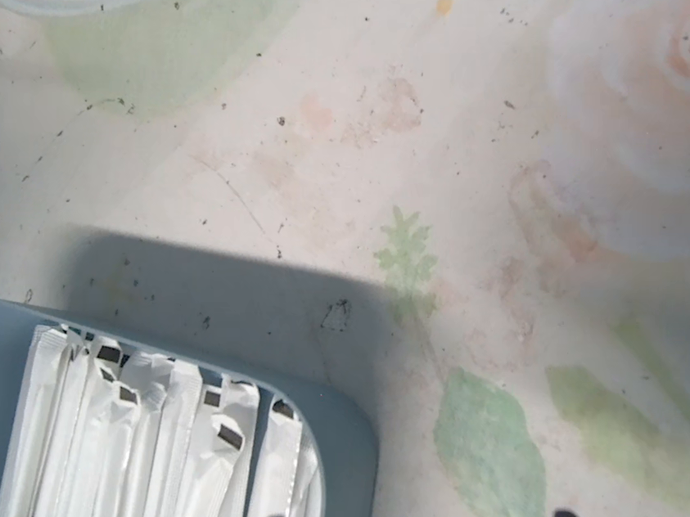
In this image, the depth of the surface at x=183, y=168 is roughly 24.3 cm.
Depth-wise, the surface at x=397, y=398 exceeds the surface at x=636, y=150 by 3.4 cm.
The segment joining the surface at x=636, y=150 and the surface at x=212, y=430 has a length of 16.9 cm.
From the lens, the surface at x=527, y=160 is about 16.7 cm away.
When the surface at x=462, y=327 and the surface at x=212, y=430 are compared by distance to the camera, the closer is the surface at x=462, y=327.
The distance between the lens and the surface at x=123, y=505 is 22.8 cm.
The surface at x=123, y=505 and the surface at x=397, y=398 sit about 11.9 cm from each other.
